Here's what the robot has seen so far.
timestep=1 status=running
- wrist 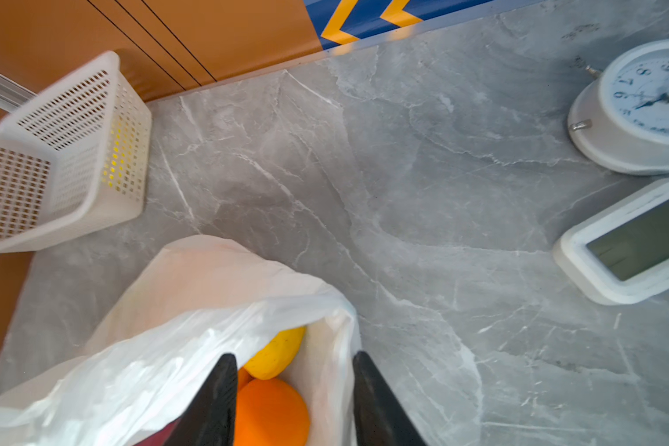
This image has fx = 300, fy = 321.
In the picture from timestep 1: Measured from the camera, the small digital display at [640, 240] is 8.0 inches away.
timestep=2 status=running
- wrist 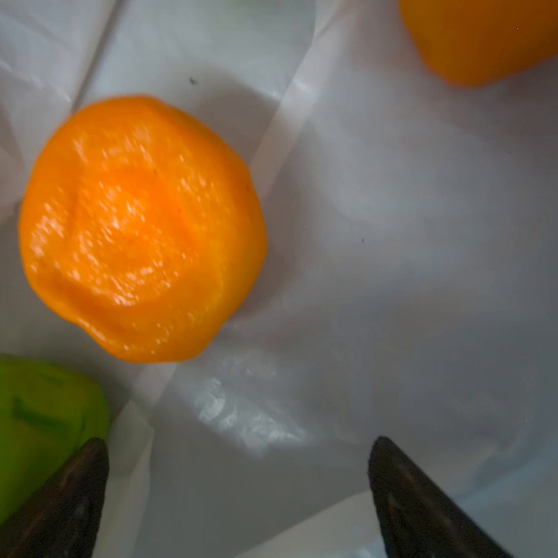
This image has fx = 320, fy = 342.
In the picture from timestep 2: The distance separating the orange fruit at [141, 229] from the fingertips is 2.7 inches.
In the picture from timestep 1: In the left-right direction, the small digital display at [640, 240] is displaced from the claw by 9.5 inches to the right.
